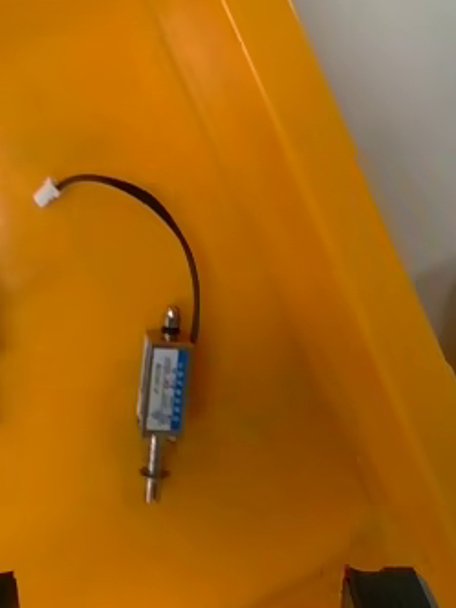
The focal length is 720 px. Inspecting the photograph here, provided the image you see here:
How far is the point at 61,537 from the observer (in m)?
0.235

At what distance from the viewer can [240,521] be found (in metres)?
0.245

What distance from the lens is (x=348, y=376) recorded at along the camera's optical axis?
0.209 m

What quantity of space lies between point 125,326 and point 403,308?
9.2 cm

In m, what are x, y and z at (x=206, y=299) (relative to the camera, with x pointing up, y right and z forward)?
(0.002, -0.007, 0.231)

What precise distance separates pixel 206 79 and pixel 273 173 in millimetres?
41

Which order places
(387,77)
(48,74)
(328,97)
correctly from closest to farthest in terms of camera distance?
1. (328,97)
2. (48,74)
3. (387,77)

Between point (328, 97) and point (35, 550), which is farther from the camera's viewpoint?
point (35, 550)

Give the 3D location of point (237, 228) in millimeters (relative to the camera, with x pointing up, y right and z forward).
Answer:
(24, 3, 229)

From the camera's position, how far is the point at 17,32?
20.8cm

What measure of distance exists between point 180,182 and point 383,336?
3.35 inches

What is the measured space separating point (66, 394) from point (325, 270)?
9.8 centimetres

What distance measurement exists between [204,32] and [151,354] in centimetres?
9.3

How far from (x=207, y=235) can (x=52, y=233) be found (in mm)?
49

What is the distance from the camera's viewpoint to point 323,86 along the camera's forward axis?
0.161 m

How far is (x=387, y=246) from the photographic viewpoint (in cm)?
17.0

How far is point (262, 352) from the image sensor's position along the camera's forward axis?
0.237 meters

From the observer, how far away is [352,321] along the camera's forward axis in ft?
0.579

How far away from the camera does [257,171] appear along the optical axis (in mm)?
198

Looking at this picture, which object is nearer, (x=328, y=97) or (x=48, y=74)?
(x=328, y=97)

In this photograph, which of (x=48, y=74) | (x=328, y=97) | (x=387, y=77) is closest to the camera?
(x=328, y=97)

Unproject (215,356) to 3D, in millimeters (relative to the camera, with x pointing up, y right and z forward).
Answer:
(-17, -4, 235)
